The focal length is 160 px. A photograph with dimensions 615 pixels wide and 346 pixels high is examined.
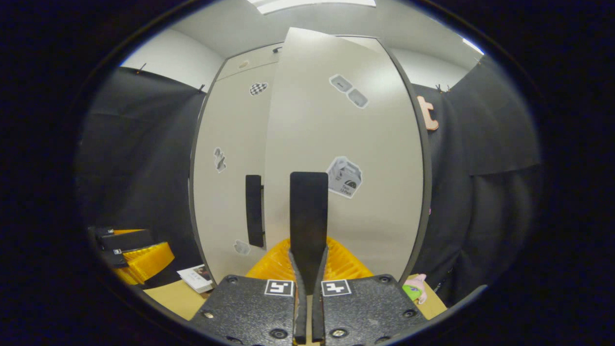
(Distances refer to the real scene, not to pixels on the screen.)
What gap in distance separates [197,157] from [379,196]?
0.374 m

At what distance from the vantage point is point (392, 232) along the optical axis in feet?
0.622

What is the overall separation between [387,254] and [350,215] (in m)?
0.101

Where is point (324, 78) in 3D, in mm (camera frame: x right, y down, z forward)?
(28, -182, 219)

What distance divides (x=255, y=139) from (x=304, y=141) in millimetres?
109

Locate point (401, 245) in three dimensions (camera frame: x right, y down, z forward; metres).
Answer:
(0.148, 0.127, 0.185)

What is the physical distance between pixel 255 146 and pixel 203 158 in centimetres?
14.3

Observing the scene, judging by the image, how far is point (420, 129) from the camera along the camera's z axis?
19.5cm

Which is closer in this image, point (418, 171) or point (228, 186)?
point (418, 171)

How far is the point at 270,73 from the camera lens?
283 mm

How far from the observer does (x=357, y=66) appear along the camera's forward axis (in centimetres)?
21.7

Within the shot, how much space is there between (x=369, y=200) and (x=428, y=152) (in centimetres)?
13.4

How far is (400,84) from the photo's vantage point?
206 mm

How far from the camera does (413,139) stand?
19.6 centimetres

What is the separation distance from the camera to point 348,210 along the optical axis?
0.199 meters

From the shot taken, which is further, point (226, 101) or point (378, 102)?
point (226, 101)

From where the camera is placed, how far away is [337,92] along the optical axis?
0.704 ft

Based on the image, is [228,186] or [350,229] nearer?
[350,229]

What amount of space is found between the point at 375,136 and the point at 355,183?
0.083 metres

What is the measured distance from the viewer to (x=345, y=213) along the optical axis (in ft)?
0.651

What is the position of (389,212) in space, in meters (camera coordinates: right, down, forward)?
(0.117, 0.063, 0.193)
